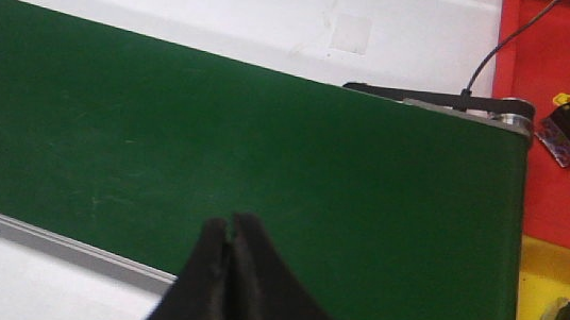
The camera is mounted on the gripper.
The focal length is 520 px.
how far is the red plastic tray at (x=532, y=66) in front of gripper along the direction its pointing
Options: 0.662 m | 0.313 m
0.313 m
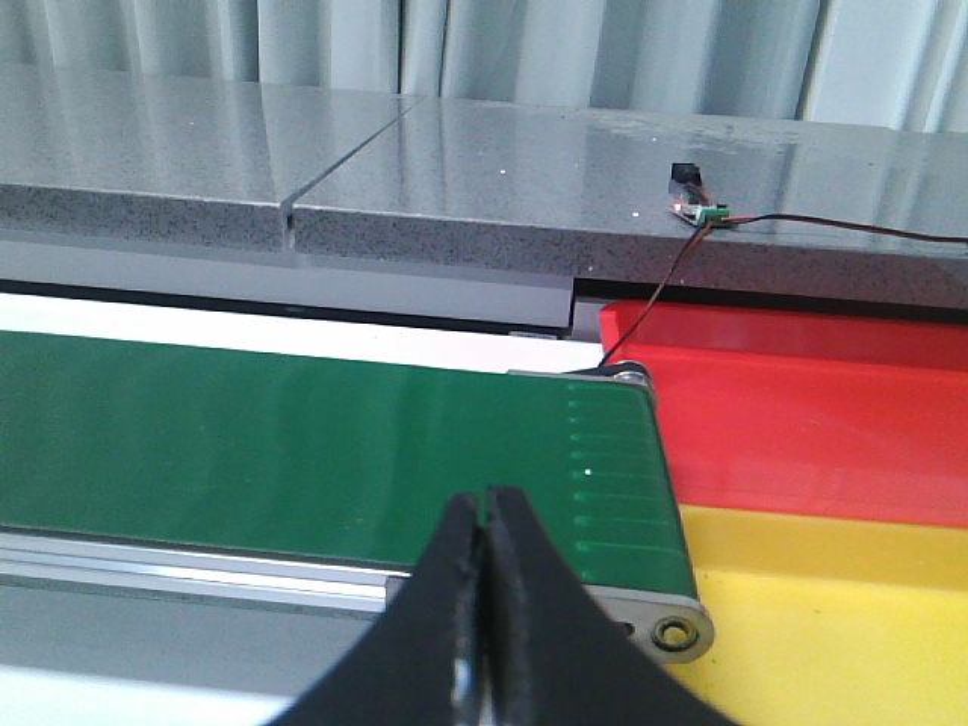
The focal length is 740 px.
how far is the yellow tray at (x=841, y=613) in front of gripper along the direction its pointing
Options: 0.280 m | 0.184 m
0.184 m
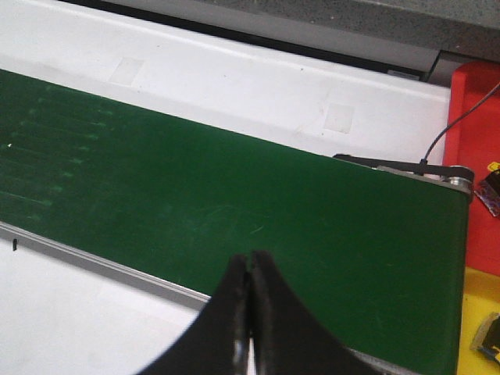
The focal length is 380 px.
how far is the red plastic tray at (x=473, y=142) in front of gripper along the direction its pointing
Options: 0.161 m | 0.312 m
0.312 m
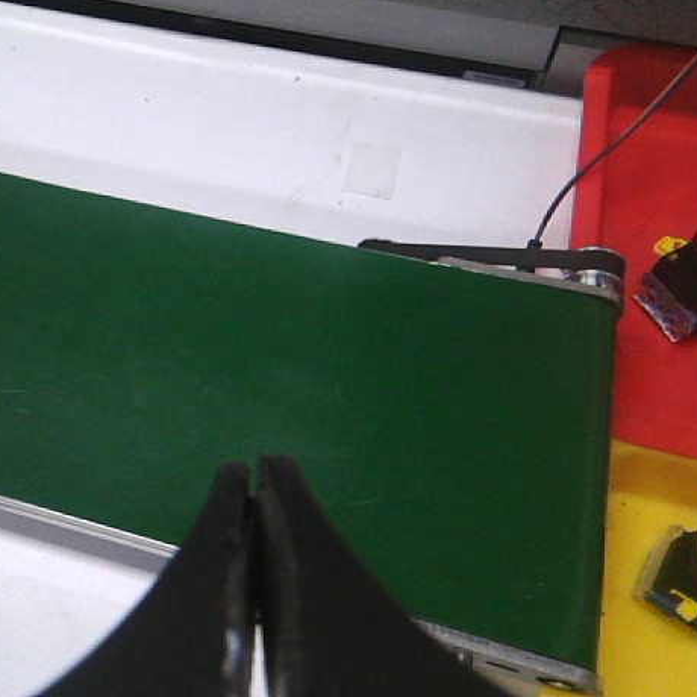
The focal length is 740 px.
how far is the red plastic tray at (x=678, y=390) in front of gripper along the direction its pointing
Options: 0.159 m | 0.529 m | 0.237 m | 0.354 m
0.237 m
